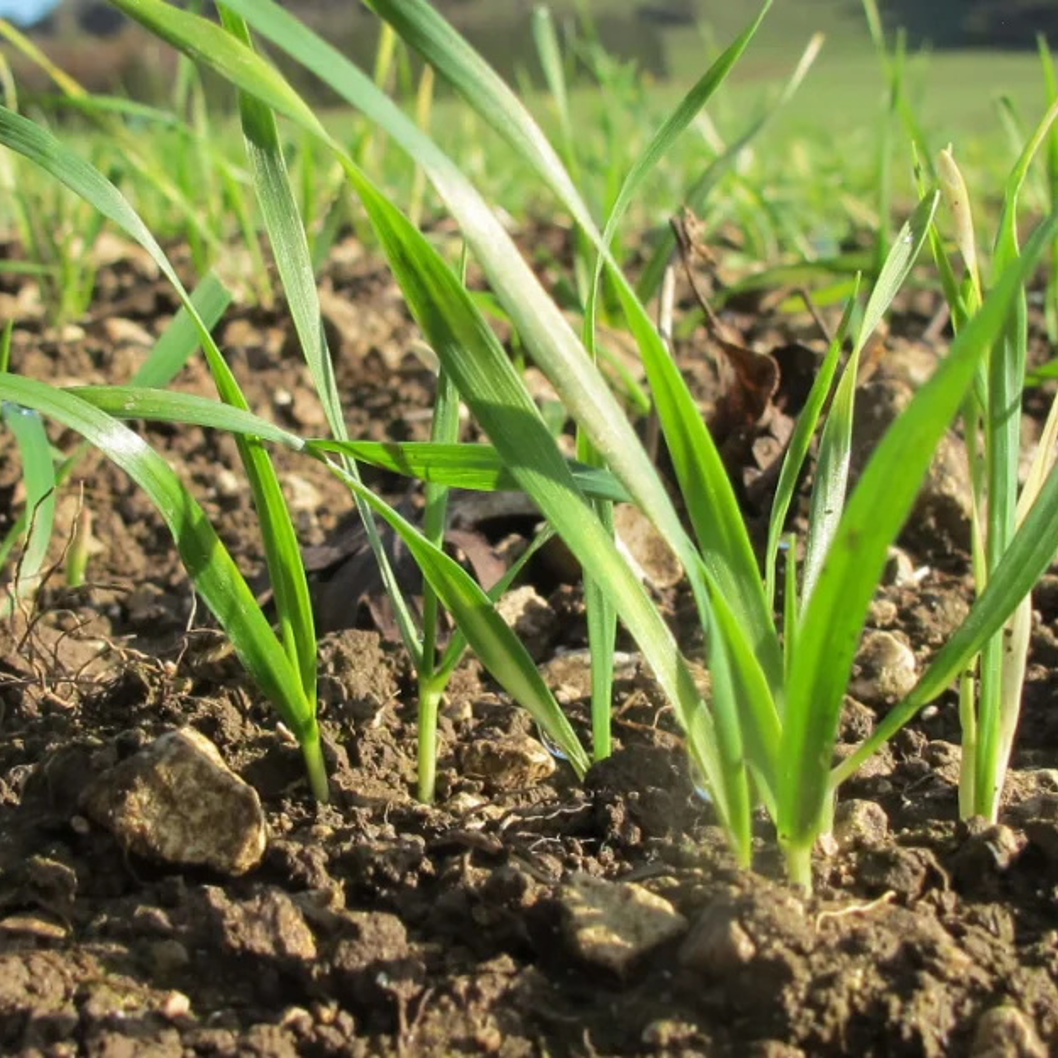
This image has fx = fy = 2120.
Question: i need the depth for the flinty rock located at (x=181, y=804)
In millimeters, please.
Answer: about 327 mm

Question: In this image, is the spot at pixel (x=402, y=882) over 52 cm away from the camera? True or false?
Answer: false

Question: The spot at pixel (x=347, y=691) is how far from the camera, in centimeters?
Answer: about 38.2 cm

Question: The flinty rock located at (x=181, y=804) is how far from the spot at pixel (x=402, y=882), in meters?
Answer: about 0.037 m

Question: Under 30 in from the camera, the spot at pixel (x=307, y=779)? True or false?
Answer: true

